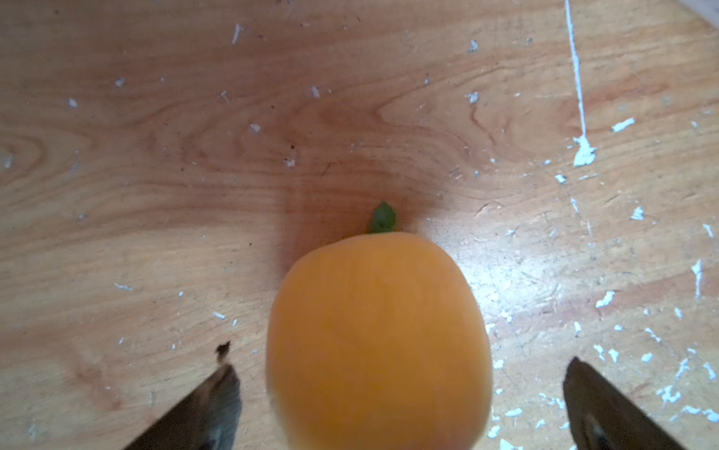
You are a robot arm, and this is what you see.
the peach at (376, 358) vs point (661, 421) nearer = peach at (376, 358)
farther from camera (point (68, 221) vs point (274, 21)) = point (68, 221)
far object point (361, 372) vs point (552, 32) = point (552, 32)
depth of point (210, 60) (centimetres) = 12
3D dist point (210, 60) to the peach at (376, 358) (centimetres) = 11
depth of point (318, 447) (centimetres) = 8
